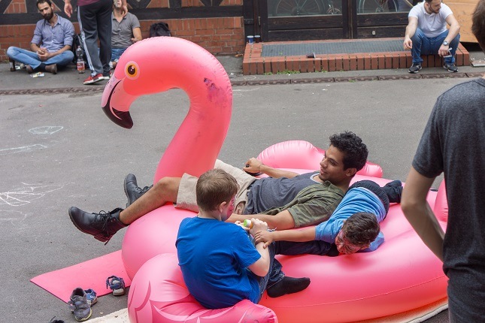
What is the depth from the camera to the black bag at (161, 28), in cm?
1043.0
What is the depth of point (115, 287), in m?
4.22
